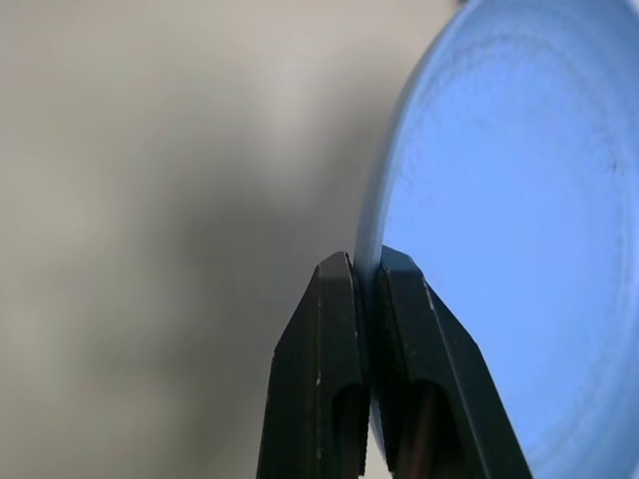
[request] Tell me the distance from the camera to the spot at <518, 191>. A rough figure will do.
[reply] 0.15 meters
[request] What's the distance between the spot at <615, 191> and the spot at <160, 372>? A rough figure will do.
[reply] 0.21 meters
[request] Of the spot at <604, 303> and the spot at <160, 372>, which is a longer way from the camera?
[reply] the spot at <604, 303>
[request] Find the distance between the spot at <333, 257> and the spot at <518, 191>. A rough figure will do.
[reply] 0.10 meters
[request] Which lies at the greater depth: the spot at <615, 191> or the spot at <333, 257>?
[reply] the spot at <615, 191>
